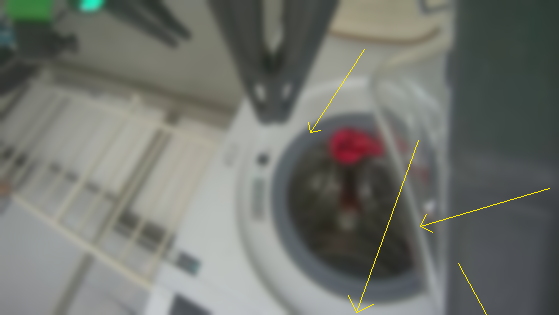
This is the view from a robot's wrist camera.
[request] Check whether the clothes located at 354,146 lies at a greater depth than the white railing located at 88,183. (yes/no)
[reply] No.
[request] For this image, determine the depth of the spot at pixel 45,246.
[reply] 1.58 m.
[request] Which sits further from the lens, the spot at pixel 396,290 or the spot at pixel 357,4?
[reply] The spot at pixel 357,4.
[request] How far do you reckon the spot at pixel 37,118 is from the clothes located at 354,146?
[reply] 2.37 m.
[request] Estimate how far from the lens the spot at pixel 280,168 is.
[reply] 0.50 m.
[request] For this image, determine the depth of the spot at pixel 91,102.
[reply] 1.76 m.
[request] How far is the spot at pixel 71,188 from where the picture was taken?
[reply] 1.58 m.
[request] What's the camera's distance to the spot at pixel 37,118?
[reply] 1.80 m.
